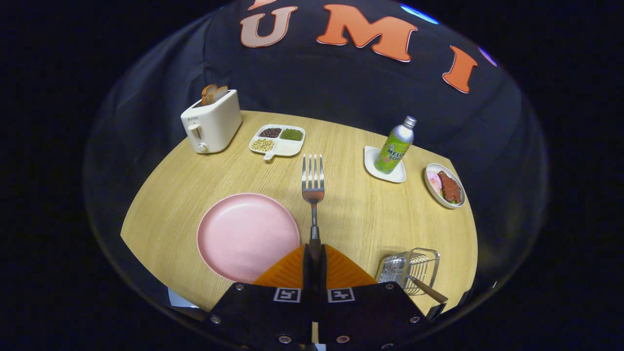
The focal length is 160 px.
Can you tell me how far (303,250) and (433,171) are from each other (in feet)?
1.75

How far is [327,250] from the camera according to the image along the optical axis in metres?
0.13

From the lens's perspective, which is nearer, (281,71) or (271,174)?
(271,174)

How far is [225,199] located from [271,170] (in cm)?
15.8

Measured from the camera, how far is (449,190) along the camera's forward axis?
1.215 ft

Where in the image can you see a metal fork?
(312, 183)

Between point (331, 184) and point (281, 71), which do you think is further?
point (281, 71)

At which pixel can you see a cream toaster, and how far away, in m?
(210, 122), 0.329 m

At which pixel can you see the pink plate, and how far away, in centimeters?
[246,237], 27.6 centimeters

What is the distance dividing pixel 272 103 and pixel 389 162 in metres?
0.62

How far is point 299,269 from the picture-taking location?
96mm

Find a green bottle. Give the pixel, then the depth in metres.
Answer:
[396,146], 0.353 metres

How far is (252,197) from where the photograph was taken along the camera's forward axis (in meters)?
0.32

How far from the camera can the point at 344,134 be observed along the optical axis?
0.57 m

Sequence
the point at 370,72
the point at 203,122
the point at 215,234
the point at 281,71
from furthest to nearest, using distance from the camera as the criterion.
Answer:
1. the point at 281,71
2. the point at 370,72
3. the point at 203,122
4. the point at 215,234

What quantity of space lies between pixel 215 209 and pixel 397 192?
1.458ft

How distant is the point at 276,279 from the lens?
8.1cm

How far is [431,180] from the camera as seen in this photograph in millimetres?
408

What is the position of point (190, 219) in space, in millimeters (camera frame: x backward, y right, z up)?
(-277, -291, -100)

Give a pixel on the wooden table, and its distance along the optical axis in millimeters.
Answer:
(351, 215), 341 millimeters

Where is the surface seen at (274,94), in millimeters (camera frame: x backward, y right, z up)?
(-627, -196, 469)

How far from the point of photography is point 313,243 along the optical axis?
13.1 cm

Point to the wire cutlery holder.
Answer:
[412,267]
